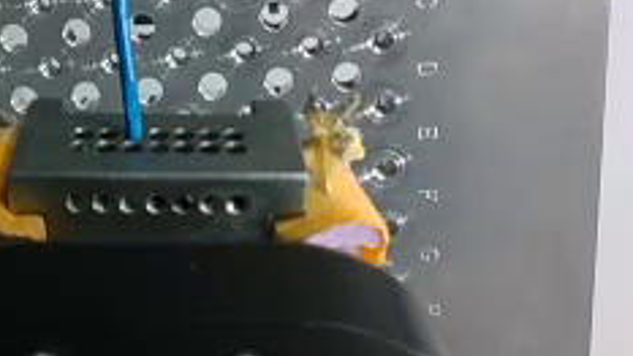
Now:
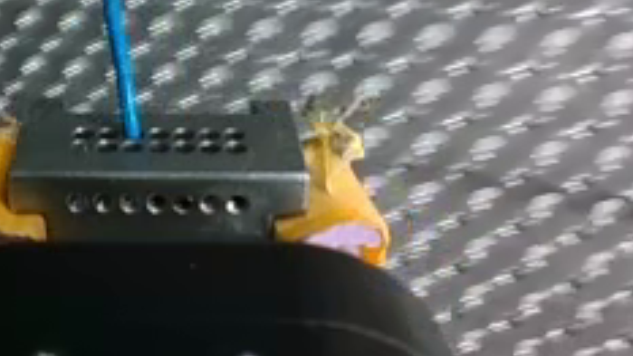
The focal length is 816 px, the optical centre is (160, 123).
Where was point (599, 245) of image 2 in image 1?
hidden
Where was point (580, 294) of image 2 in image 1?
hidden
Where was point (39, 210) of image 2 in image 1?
moved
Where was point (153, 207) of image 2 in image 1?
moved
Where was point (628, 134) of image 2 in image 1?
hidden
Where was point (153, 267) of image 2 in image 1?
on the gripper
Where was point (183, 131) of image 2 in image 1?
on the gripper
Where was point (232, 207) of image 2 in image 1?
moved
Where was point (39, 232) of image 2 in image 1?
on the gripper
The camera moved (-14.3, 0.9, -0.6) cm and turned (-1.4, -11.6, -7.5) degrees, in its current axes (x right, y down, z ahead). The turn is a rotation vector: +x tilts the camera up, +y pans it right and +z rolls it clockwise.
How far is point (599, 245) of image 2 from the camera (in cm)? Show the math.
Same point in image 1: hidden, so can't triangulate
Estimated depth ≈ 31.3 cm
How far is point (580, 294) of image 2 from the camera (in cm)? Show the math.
Same point in image 1: hidden, so can't triangulate
Estimated depth ≈ 32.1 cm
